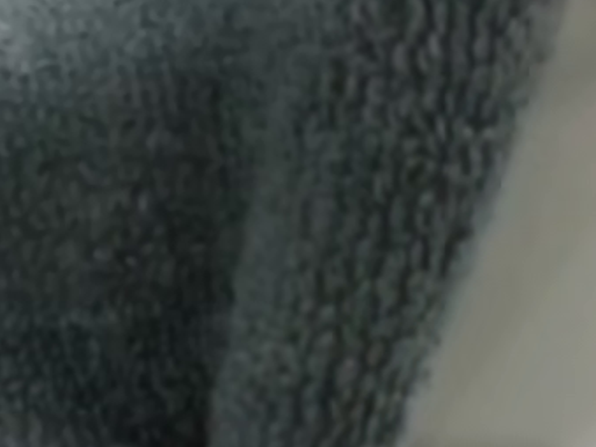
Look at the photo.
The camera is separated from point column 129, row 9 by 110 mm.
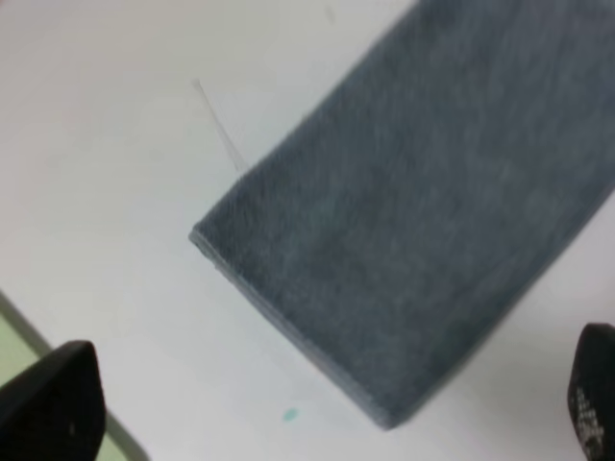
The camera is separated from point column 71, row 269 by 396 mm.
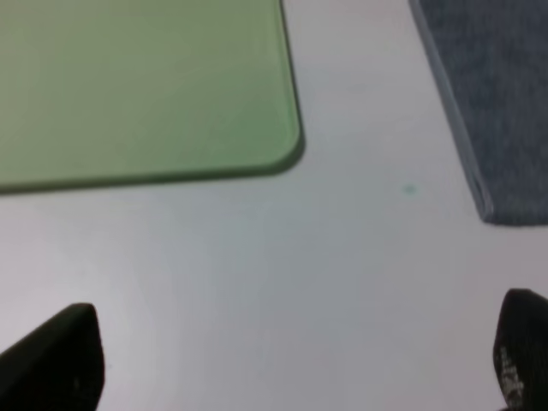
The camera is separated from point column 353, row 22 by 473 mm.
